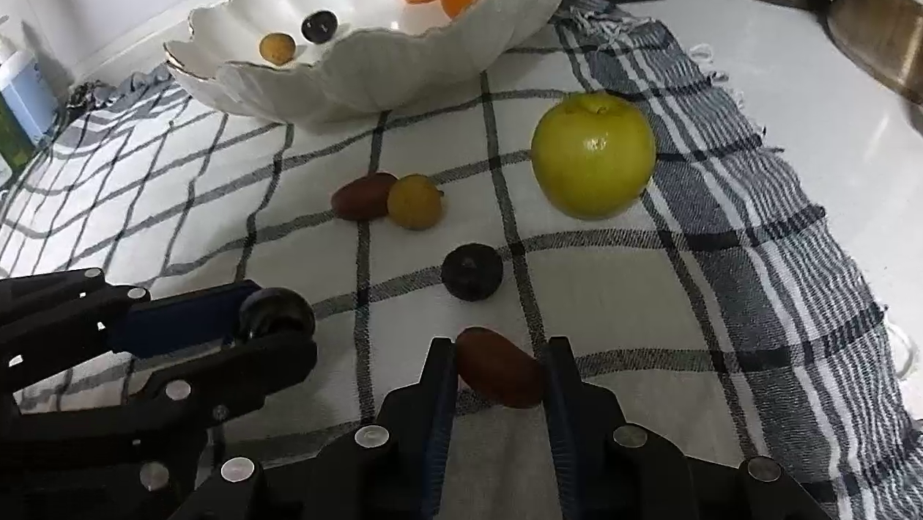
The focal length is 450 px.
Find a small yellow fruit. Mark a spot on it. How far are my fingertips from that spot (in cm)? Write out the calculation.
Where the fingertips would meet: pixel (503, 353), depth ≈ 12.9 cm
Small yellow fruit: pixel (412, 202), depth ≈ 17.7 cm
Ahead = object depth - fingertip depth = 17.7 - 12.9 = 4.8 cm
Right of the fingertips ≈ -3.6 cm
Down from the fingertips ≈ -4.7 cm
Total distance = sqrt(ahead^2 + right^2 + down^2) = sqrt(4.8^2 + (-3.6)^2 + (-4.7)^2) = 7.6 cm
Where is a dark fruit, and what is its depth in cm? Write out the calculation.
Pixel: (474, 268)
Opposite edges: (441, 272), (502, 272)
Apparent span = 502 - 441 = 61 px
True span ≈ 2.2 cm
Distance = focal length * true span / apparent span = 450 * 2.2 / 61 = 16.2 cm
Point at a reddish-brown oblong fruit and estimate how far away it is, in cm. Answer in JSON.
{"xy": [490, 361], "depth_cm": 11.9}
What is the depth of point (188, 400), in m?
0.084
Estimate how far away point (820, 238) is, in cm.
15.1
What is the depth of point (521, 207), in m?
0.189
